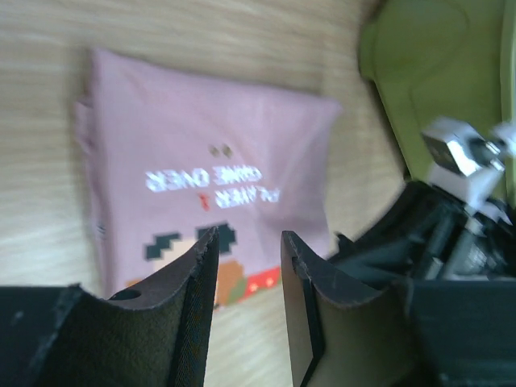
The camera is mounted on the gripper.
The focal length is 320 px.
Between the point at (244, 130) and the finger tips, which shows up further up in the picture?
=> The point at (244, 130) is further up in the picture.
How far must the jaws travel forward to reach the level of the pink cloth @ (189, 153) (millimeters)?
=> Looks like 105 mm.
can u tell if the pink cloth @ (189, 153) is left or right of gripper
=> That's left.
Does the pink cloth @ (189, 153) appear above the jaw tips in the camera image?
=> Yes.
